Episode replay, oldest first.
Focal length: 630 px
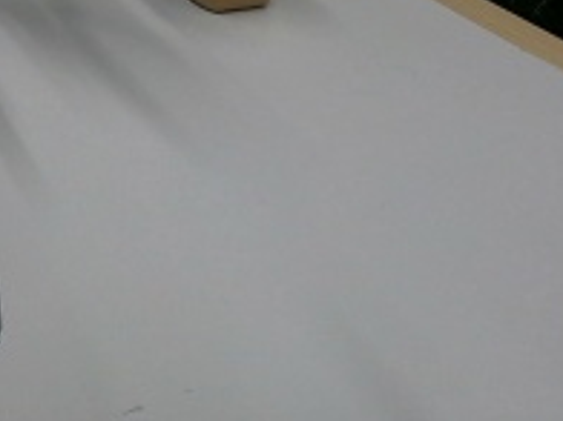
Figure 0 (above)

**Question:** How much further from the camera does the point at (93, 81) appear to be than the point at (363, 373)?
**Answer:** The point at (93, 81) is farther by 11.2 centimeters.

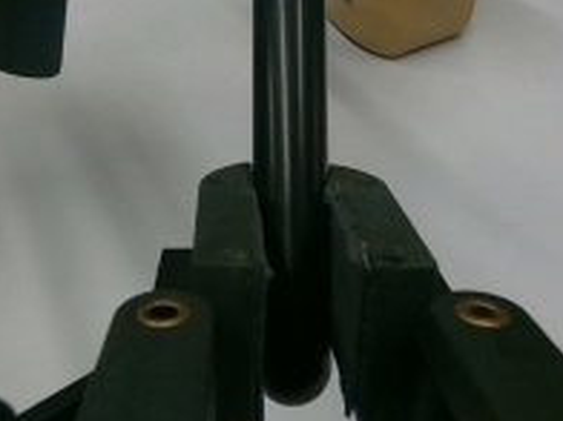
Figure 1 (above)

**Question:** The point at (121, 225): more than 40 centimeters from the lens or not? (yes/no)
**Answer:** no

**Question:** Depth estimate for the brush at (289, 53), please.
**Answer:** Estimated at 8.4 centimeters.

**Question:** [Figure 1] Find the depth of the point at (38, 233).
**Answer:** The point at (38, 233) sits about 24.9 centimeters away.

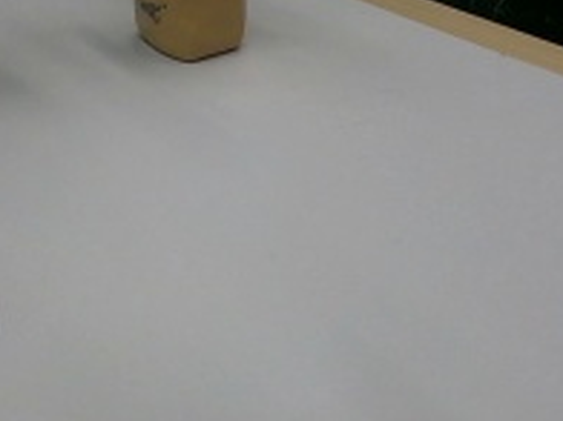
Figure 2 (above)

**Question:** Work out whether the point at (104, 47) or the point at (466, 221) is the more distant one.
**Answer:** The farther one is the point at (104, 47).

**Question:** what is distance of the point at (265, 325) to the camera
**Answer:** Maybe 24.9 centimeters.

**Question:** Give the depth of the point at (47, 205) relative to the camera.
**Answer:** About 29.7 centimeters.

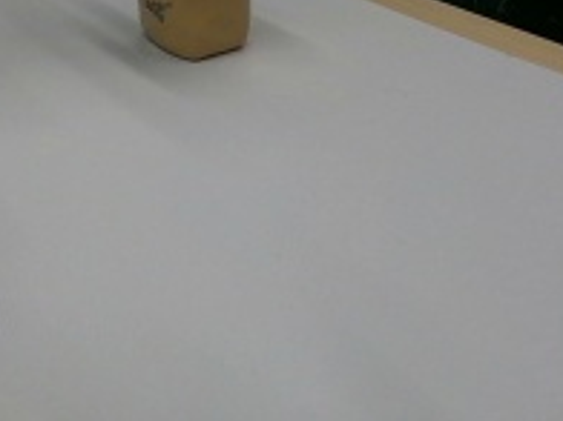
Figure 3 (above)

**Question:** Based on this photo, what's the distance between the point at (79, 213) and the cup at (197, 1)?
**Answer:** ~18.0 centimeters

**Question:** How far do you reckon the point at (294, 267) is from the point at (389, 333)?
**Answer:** Around 5.0 centimeters, point to point.

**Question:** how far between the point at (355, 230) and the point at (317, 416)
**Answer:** 10.2 centimeters or so.

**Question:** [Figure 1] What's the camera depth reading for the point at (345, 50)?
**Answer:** Roughly 32.0 centimeters.

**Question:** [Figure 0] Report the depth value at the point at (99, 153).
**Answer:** 30.0 centimeters.

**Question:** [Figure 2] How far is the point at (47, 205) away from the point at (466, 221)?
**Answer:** It's about 20.3 centimeters.

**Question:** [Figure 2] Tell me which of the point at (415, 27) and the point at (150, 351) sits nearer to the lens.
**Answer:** That's the point at (150, 351).

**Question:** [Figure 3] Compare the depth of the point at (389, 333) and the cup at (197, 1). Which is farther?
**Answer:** The more distant is the cup at (197, 1).

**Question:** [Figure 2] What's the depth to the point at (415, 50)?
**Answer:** Roughly 46.2 centimeters.

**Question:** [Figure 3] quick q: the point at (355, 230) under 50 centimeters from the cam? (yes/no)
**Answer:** yes

